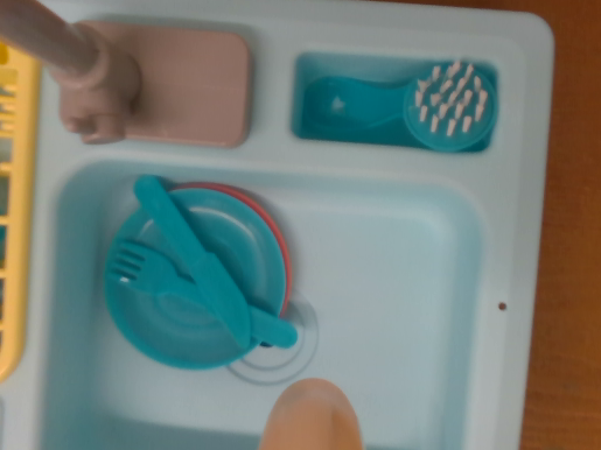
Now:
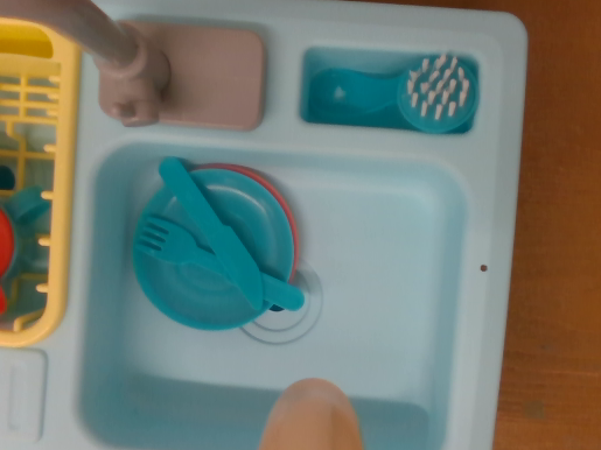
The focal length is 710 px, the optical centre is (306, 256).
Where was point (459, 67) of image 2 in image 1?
[475, 75]
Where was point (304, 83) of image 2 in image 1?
[296, 93]
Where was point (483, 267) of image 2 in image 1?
[502, 305]
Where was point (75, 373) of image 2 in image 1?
[34, 423]
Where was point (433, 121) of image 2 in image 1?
[445, 138]
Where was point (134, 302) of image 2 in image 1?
[107, 337]
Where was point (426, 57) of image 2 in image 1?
[437, 64]
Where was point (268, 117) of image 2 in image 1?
[255, 132]
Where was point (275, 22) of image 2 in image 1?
[264, 23]
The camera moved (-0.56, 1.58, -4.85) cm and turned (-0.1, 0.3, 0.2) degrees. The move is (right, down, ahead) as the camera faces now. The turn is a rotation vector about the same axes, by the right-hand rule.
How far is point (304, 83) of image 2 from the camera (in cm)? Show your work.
Same point in image 1: (296, 93)
Lens distortion: small
With the camera's turn undone = (296, 93) rotated by (0.1, -0.3, -0.2) degrees = (292, 92)
Parallax in x = 292 - 304 = -12 px
Pixels from centre = 292 - 306 = -14 px
Depth = (focal length × move right - pixels from centre × move ahead) / parallax = (710 × (-0.56) - (-14) × (-4.85)) / (-12) = (-397.6 - 67.9) / (-12) = -465.5 / (-12) = 38.8 cm
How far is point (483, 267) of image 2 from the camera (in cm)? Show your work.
Same point in image 1: (502, 305)
Lens distortion: small
With the camera's turn undone = (502, 305) rotated by (0.1, -0.3, -0.2) degrees = (498, 303)
Parallax in y = 303 - 267 = 36 px
Pixels from centre = 303 - 256 = 47 px
Depth = (focal length × move down - pixels from centre × move ahead) / parallax = (710 × 1.58 - 47 × (-4.85)) / 36 = (1121.8 - (-227.95)) / 36 = 1349.75 / 36 = 37.5 cm
